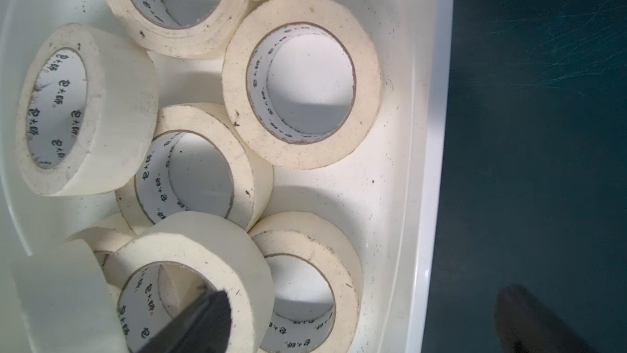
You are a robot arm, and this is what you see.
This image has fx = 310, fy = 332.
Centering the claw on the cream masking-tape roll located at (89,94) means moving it 178 millimetres left and 23 millimetres up.
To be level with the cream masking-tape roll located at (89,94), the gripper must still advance 131 millimetres.
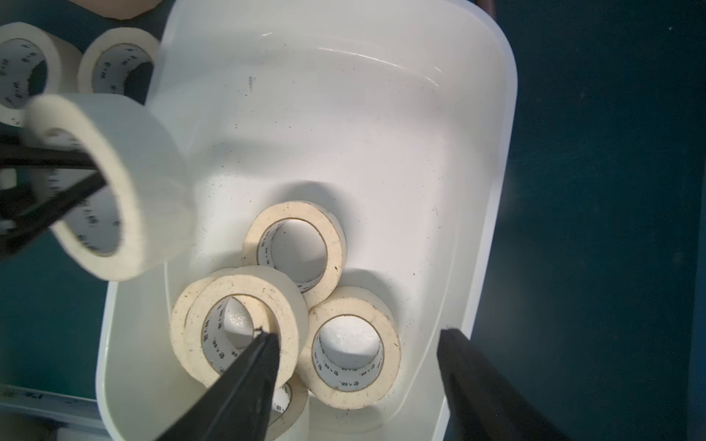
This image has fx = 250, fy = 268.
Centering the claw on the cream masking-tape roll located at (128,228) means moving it 134 millimetres left and 15 millimetres up.
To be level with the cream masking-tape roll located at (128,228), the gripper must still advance 64 millimetres.
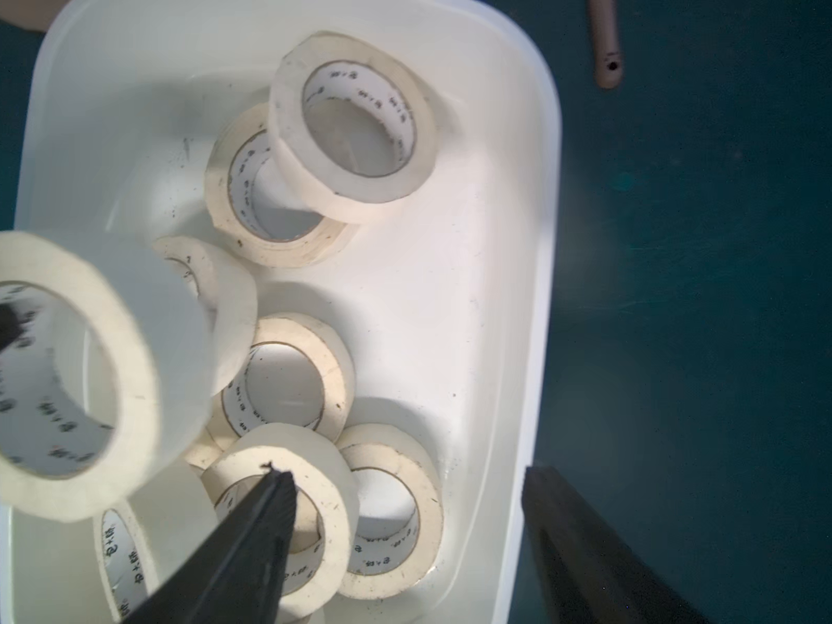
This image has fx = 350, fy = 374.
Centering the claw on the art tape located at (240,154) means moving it 124 millimetres left and 63 millimetres up.
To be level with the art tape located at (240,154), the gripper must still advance 222 millimetres.
